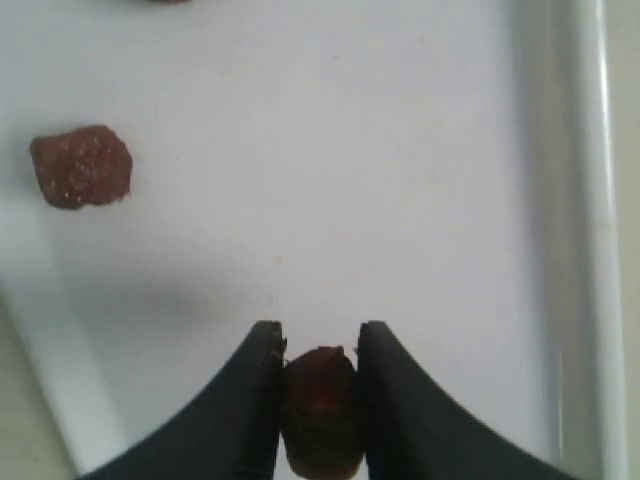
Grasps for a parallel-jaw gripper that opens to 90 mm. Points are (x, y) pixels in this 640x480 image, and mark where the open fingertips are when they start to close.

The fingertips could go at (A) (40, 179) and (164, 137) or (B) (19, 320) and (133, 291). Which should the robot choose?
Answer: A

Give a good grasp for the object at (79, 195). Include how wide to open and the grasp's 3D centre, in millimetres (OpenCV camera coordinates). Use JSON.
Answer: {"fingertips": [[69, 251], [140, 62]], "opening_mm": 67, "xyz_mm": [-65, -17, 150]}

